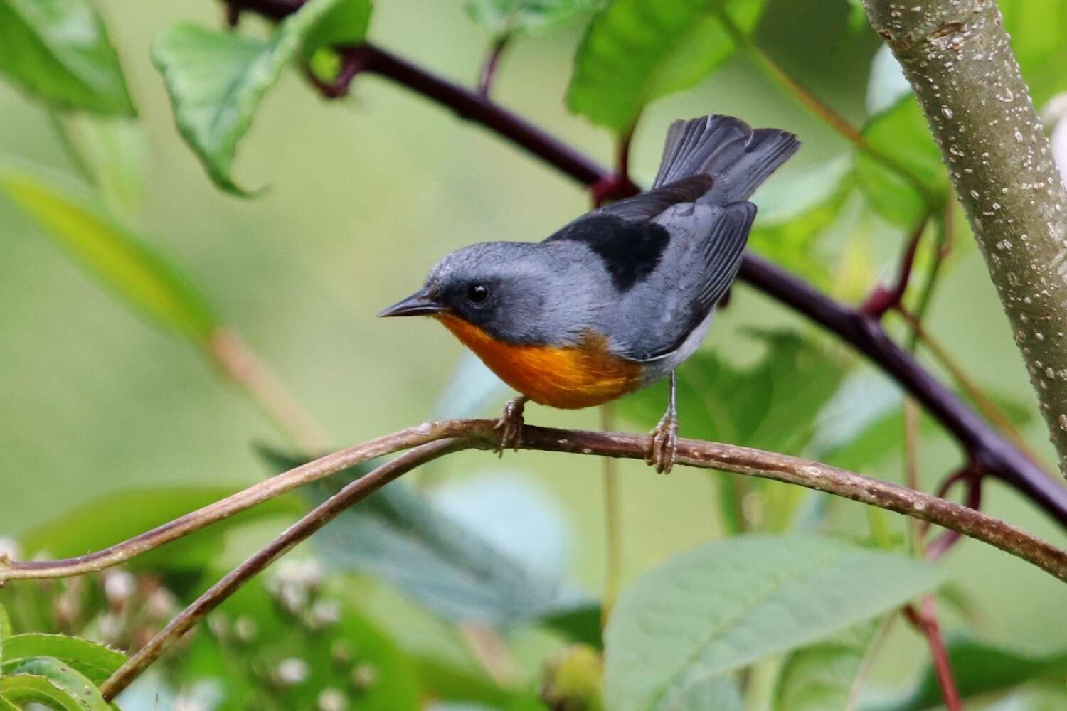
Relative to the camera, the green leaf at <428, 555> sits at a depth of 562 mm.
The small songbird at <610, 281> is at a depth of 570 mm.
